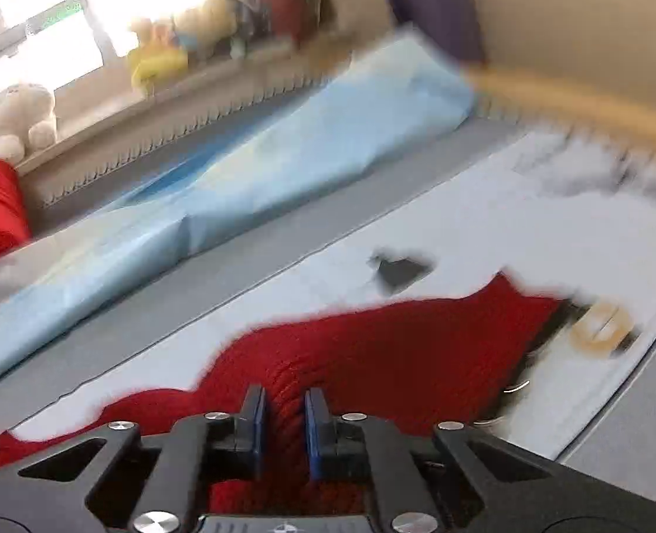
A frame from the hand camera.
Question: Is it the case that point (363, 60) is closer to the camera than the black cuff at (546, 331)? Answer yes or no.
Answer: No

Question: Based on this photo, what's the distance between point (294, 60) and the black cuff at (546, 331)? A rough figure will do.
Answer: 43 inches

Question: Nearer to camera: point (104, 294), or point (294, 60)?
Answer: Point (104, 294)

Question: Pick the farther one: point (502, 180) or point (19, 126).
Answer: Point (19, 126)

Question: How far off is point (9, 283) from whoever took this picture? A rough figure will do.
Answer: 21 inches

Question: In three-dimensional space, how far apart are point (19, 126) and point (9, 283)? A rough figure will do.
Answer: 25 inches

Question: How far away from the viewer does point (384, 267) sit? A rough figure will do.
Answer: 16 inches

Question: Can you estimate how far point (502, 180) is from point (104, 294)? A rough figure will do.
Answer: 20 inches

